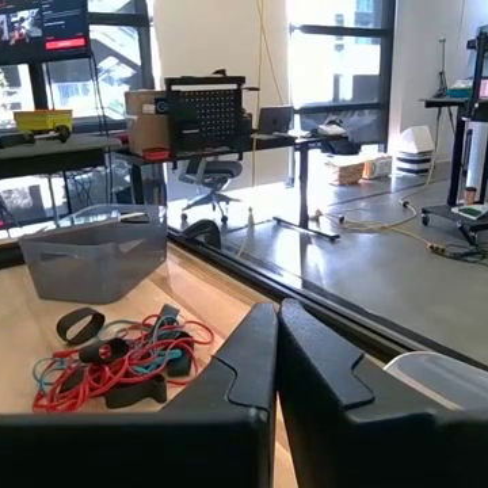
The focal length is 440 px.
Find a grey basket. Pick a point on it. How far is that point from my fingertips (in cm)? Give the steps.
Where the fingertips would meet: pixel (280, 321), depth: about 10.9 cm
Grey basket: pixel (91, 256), depth: about 52.7 cm
Ahead = object depth - fingertip depth = 52.7 - 10.9 = 41.8 cm
Right of the fingertips: about -18.6 cm
Down from the fingertips: about -0.6 cm
Distance = sqrt(ahead^2 + right^2 + down^2) = sqrt(41.8^2 + (-18.6)^2 + (-0.6)^2) = 45.8 cm
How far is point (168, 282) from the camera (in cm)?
60.5
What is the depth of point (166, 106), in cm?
242.0
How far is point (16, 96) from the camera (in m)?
3.117
